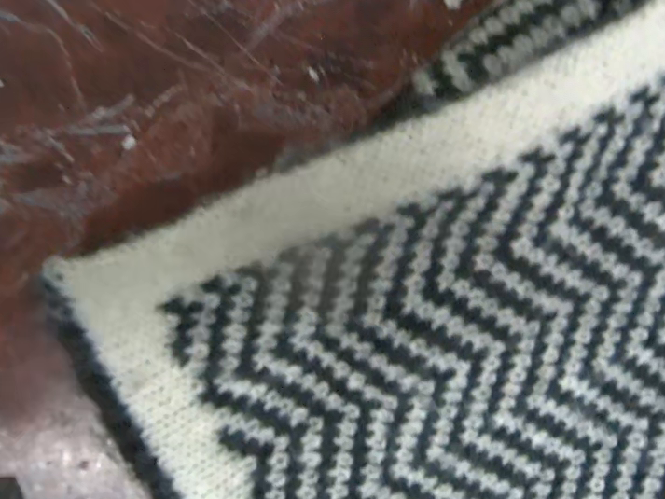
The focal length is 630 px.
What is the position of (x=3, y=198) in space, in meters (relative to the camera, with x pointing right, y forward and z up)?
(-0.069, 0.132, 0.011)

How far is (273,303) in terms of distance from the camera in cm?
14.7

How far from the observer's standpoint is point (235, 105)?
0.142m

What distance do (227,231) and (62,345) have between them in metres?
0.043

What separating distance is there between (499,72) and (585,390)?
81mm

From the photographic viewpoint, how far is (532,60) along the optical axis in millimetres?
144

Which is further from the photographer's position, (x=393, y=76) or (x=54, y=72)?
(x=393, y=76)

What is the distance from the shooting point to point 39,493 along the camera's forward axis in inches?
5.85

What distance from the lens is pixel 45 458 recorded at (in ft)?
0.483

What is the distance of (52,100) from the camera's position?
13.1cm

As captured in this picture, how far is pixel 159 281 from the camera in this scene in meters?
0.139

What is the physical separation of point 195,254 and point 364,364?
0.155ft

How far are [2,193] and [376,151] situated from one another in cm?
8.1

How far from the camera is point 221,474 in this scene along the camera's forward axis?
0.508ft

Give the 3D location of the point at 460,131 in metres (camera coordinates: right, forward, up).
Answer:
(0.030, 0.145, 0.027)

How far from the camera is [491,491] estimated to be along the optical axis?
17.1 centimetres

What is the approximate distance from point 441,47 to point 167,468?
114mm

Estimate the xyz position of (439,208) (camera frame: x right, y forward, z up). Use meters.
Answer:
(0.026, 0.150, 0.010)

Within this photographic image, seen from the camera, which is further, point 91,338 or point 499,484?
point 499,484

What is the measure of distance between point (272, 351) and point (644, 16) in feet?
0.382

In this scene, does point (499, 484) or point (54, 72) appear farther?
point (499, 484)
